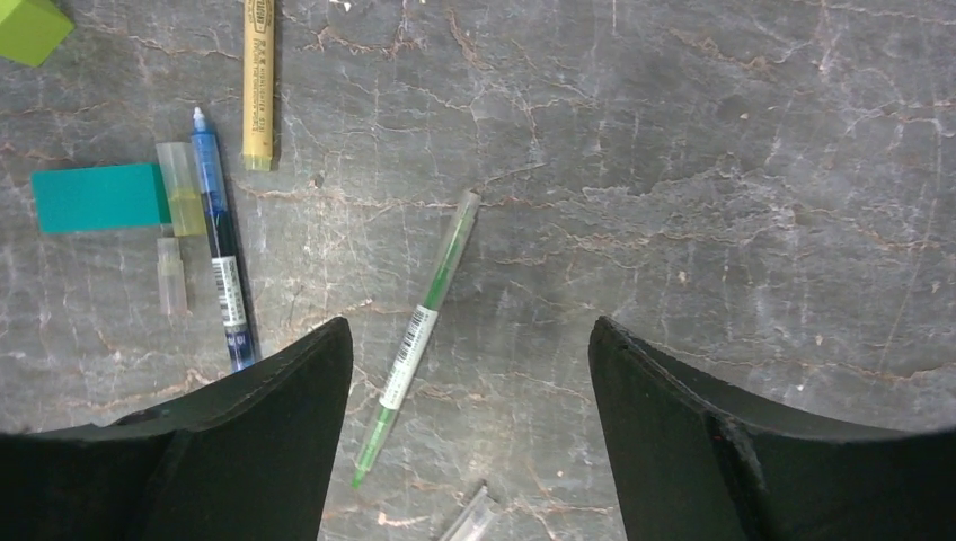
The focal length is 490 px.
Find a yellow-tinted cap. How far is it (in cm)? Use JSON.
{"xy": [180, 188], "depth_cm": 20.0}
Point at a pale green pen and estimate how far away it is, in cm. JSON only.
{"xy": [423, 321], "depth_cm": 21.4}
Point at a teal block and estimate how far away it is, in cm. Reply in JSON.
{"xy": [96, 197], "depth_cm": 19.7}
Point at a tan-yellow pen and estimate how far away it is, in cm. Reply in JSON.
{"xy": [258, 79], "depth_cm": 19.5}
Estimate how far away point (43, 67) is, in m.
0.20
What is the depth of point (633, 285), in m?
0.22
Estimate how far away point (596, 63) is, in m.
0.21
